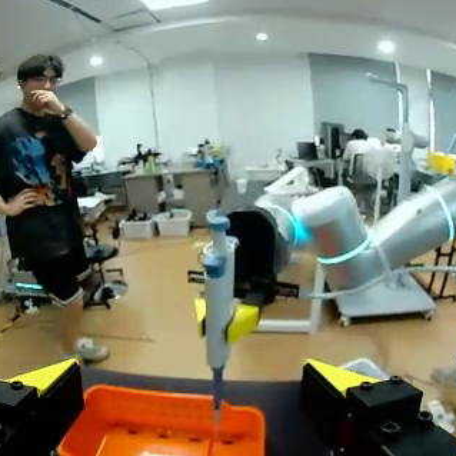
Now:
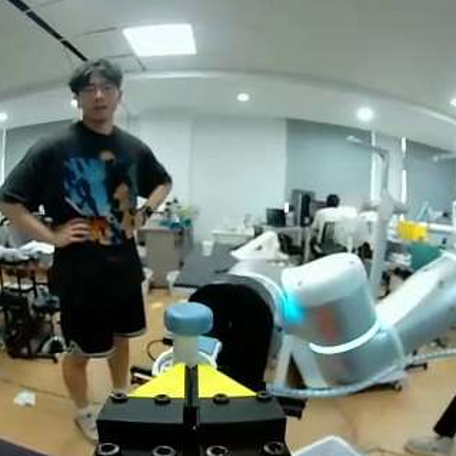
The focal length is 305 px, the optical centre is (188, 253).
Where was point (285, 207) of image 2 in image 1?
[315, 141]
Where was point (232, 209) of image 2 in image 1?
[263, 145]
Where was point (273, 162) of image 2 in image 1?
[300, 96]
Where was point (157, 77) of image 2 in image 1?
[173, 27]
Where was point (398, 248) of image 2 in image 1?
[429, 179]
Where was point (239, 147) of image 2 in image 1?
[264, 85]
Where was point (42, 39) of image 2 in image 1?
[50, 10]
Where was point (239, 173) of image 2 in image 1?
[267, 110]
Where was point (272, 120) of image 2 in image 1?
[294, 56]
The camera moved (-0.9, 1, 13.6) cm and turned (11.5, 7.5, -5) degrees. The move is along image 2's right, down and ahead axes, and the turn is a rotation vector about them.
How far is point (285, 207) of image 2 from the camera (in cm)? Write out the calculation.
Match in image 1: (315, 141)
Lens distortion: too large to triangulate
Depth ≈ 485.9 cm
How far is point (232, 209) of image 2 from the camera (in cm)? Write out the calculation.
Match in image 1: (263, 145)
Lens distortion: too large to triangulate
Depth ≈ 487.8 cm
